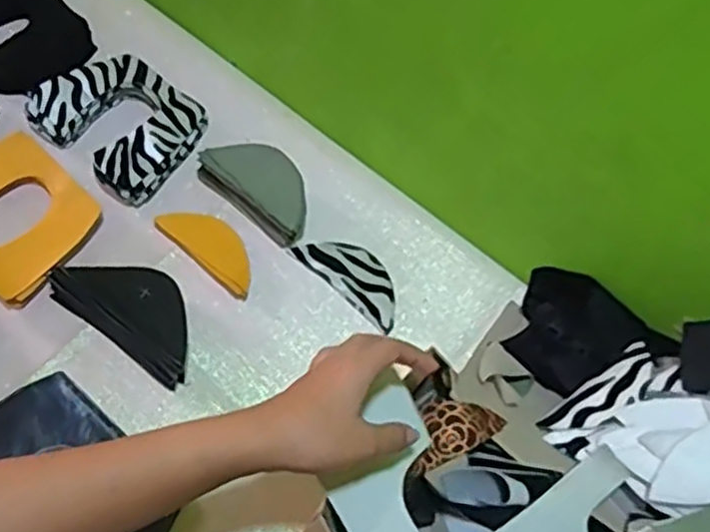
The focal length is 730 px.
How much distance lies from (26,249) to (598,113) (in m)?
0.476

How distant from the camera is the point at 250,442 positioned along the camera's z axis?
0.390 metres

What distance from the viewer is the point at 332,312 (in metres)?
0.672

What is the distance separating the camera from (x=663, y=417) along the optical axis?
56.4cm

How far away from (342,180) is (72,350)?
33.1 cm

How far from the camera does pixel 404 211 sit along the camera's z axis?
2.537 feet

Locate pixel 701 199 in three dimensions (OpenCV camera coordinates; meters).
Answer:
(0.233, -0.044, 0.567)

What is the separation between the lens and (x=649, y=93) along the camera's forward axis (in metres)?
0.547

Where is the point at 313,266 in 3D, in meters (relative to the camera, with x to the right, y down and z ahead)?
(-0.043, 0.001, 0.693)

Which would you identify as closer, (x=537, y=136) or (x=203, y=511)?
(x=203, y=511)

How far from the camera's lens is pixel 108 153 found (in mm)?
677

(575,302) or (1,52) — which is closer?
(575,302)

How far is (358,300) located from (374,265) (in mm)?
44

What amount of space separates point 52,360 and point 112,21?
40.2 centimetres

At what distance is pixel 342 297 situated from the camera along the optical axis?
0.681 m

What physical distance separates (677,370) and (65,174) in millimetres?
538

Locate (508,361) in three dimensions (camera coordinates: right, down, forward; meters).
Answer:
(0.116, 0.078, 0.611)

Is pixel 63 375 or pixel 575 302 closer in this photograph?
pixel 63 375

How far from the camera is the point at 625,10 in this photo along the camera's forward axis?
53.0 centimetres

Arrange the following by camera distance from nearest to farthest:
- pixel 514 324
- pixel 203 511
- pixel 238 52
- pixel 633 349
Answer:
pixel 203 511, pixel 633 349, pixel 514 324, pixel 238 52

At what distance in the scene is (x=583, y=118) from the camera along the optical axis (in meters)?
0.585

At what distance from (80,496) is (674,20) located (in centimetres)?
46.3

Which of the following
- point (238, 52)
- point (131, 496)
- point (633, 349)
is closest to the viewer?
point (131, 496)
